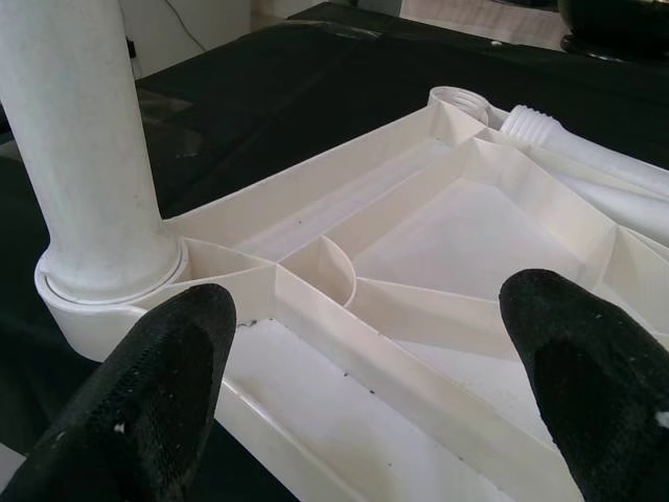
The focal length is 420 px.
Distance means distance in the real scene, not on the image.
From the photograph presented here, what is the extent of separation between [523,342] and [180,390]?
6.8 centimetres

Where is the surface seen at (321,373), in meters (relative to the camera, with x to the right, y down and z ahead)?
(-0.006, 0.051, 0.176)

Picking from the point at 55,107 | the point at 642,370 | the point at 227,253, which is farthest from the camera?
the point at 227,253

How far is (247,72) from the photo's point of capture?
0.430 meters

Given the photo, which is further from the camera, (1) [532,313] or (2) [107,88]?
(2) [107,88]

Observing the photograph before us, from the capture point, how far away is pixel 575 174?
28.9 cm

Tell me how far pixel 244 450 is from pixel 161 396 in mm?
94

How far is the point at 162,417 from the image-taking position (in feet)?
0.215

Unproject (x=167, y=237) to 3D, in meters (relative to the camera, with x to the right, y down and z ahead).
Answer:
(-0.068, -0.005, 0.172)

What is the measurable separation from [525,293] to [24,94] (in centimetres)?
14.1

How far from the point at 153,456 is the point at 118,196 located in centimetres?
10.5

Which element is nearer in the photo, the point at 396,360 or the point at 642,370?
the point at 642,370

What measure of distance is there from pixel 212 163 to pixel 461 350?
209mm

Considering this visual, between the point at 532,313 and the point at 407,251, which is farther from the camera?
the point at 407,251

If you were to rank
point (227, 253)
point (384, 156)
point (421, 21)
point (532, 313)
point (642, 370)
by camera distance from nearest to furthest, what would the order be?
point (642, 370), point (532, 313), point (227, 253), point (384, 156), point (421, 21)

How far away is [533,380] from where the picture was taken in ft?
0.291

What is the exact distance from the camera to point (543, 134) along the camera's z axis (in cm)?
30.5

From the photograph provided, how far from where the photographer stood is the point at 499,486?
15.0cm

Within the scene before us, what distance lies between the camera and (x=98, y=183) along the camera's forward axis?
0.455ft

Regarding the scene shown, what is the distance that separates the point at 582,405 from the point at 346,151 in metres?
0.220

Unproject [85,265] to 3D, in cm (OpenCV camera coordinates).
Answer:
(-9.0, 0.5, 15.3)

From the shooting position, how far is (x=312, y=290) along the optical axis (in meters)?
0.169

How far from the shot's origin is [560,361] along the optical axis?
7.6 centimetres
